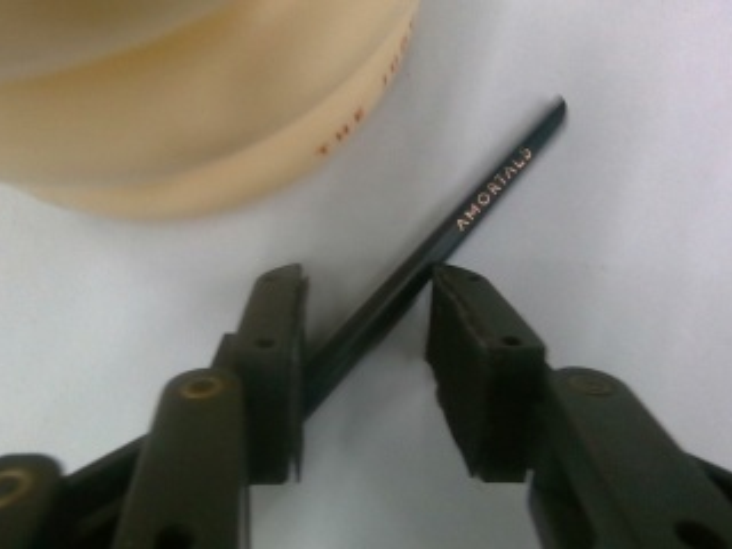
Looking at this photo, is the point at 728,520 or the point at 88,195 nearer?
the point at 728,520

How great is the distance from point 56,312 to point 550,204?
113mm

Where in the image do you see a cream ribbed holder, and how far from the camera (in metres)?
(179, 126), 0.058 metres

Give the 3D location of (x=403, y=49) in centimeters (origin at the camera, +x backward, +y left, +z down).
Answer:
(-11.3, -0.8, -5.1)

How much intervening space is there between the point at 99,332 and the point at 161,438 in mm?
59

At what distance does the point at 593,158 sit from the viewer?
4.68 inches

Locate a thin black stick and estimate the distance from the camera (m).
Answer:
[476, 207], 0.113 m

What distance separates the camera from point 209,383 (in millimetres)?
66

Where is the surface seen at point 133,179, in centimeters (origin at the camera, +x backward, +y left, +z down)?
(-6.7, 3.3, -1.3)

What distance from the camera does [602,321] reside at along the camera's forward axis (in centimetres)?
11.8

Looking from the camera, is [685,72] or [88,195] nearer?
[88,195]

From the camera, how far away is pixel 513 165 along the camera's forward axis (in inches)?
4.50

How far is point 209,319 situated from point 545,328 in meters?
0.076

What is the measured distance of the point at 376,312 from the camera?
0.110 meters

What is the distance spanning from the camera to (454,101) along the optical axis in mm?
115

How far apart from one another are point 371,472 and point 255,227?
0.060 metres

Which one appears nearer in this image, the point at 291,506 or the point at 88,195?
the point at 88,195

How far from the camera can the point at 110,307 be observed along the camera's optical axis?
104 millimetres

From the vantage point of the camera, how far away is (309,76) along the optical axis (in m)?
0.064
